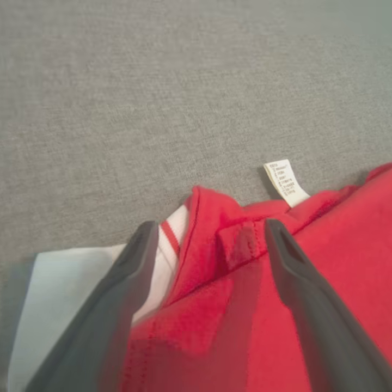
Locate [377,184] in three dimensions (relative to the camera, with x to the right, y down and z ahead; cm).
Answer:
(11.4, -0.8, 16.0)

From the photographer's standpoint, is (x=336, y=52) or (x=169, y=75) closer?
(x=169, y=75)

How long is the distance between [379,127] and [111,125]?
0.691ft

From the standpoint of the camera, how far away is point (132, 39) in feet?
0.524

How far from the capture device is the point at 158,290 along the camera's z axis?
0.367ft

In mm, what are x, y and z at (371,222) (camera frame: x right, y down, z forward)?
(105, 16, 152)

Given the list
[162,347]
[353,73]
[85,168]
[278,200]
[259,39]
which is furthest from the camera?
[353,73]

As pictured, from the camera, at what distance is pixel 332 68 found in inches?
8.57

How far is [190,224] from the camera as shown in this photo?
0.118 meters

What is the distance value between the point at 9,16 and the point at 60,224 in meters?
0.113

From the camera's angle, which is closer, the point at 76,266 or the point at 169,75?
the point at 76,266

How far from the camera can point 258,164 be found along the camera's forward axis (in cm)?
15.8

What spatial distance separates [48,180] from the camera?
0.119 meters

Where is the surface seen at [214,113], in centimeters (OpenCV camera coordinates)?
(1.1, -4.9, 16.0)

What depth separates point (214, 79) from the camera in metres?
0.169

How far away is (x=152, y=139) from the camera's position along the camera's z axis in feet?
0.463

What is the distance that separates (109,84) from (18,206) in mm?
75

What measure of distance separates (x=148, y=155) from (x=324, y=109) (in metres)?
0.141

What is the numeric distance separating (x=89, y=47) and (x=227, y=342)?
161 mm

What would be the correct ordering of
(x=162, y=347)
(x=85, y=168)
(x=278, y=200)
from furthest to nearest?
1. (x=278, y=200)
2. (x=85, y=168)
3. (x=162, y=347)

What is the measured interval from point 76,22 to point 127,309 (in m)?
0.156

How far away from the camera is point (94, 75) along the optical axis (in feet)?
0.470

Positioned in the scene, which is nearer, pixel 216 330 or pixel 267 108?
pixel 216 330
